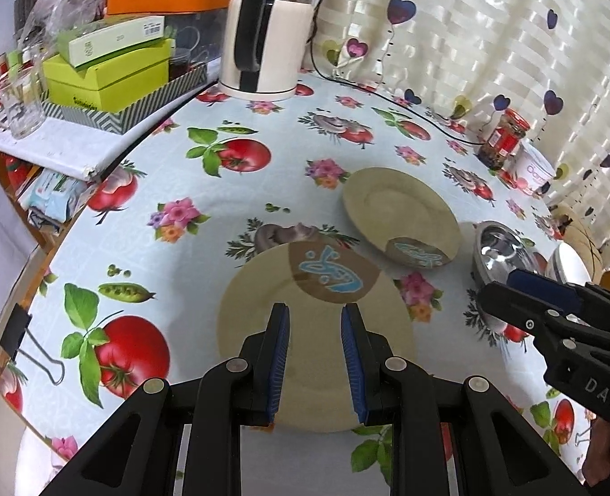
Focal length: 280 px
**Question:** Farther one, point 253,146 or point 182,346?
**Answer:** Point 253,146, I'd say.

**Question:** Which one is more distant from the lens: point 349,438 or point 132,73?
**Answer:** Point 132,73 is further.

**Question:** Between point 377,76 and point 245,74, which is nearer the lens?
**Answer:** Point 245,74 is closest.

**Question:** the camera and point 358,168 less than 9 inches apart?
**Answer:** no

